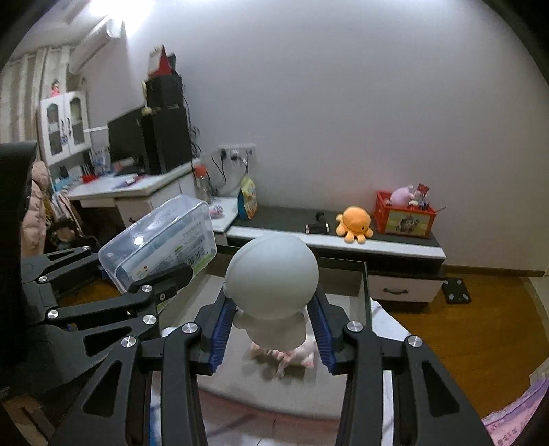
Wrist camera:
Tell me which of pixel (296, 164) and pixel (291, 415) is more distant from the lens. pixel (296, 164)
Relative to the camera, is pixel (326, 210) farther off than pixel (386, 166)? Return a boolean. true
Who's farther from the camera here, pixel (126, 97) or pixel (343, 95)? pixel (126, 97)
What's the 3D distance pixel (126, 97) to pixel (291, 415) in inches? Number only. 79.1
What is the distance between the camera and pixel (356, 144) in inches? Number only. 39.5
Please determine how far apart pixel (343, 95) and pixel (296, 164) are. Measure in inches. Number only. 19.0
